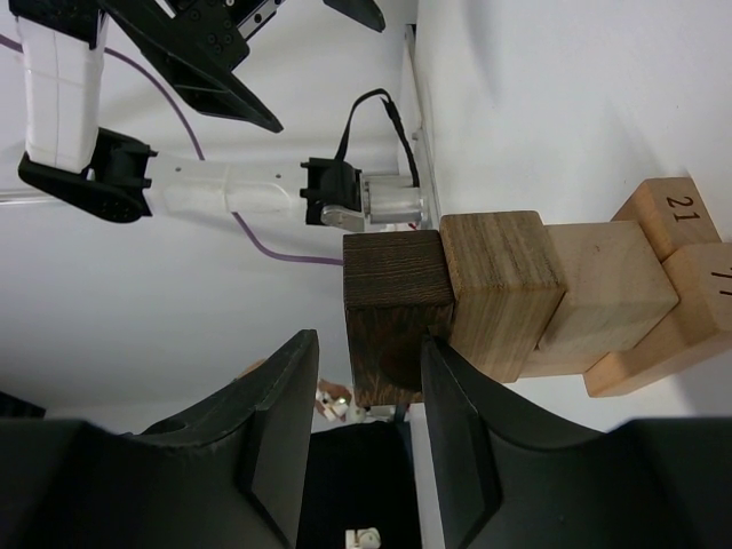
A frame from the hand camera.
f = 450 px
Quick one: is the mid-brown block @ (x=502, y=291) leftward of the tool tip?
No
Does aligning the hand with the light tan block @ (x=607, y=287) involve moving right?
Yes
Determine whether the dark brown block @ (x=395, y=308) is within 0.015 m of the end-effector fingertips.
No
